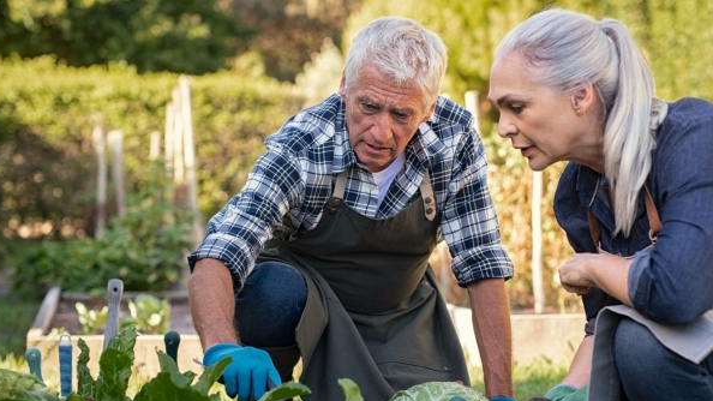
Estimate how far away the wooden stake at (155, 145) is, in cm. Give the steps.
Edges: (156, 130), (154, 160)
Real size across the line of sight ≈ 29.1 cm
Size in pixels = sqrt((156 - 154)^2 + (160 - 130)^2) = 30 px
Focal length ≈ 960 px
Depth = focal length * real size / size in pixels = 960 * 29.1 / 30 = 931.2 cm
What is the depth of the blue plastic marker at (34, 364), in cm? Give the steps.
Edges: (36, 347), (38, 380)
Real size across the line of sight ≈ 8.2 cm
Size in pixels = sqrt((38 - 36)^2 + (380 - 347)^2) = 33 px
Depth = focal length * real size / size in pixels = 960 * 8.2 / 33 = 238.5 cm
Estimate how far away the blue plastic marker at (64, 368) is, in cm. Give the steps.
Edges: (65, 332), (65, 397)
Real size across the line of sight ≈ 16.9 cm
Size in pixels = 397 - 332 = 65 px
Depth = focal length * real size / size in pixels = 960 * 16.9 / 65 = 249.6 cm
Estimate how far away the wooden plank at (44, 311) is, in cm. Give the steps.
Edges: (58, 285), (34, 337)
Real size across the line of sight ≈ 32.9 cm
Size in pixels = sqrt((58 - 34)^2 + (337 - 285)^2) = 57 px
Depth = focal length * real size / size in pixels = 960 * 32.9 / 57 = 554.1 cm
